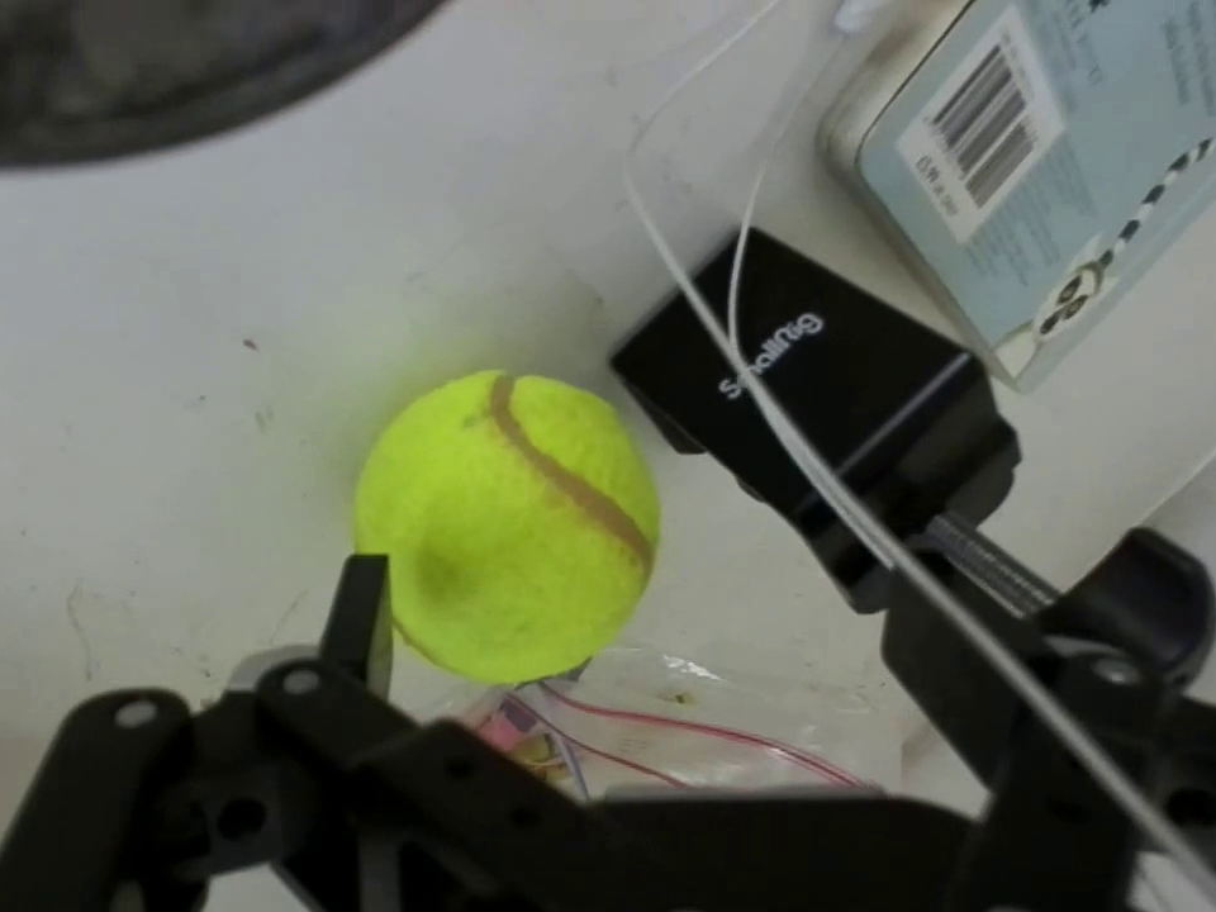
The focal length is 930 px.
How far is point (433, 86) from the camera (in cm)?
16.0
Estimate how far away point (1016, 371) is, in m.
0.298
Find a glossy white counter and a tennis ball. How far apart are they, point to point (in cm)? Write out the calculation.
Glossy white counter: at (98, 328), depth: about 15.7 cm
Tennis ball: at (507, 527), depth: about 16.5 cm
Offset across the image: about 7.7 cm
Depth offset = 16.5 - 15.7 = 0.8 cm
Distance = sqrt(offset across the image^2 + depth offset^2) = sqrt(7.7^2 + 0.8^2) = 7.7 cm
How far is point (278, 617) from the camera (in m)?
0.219
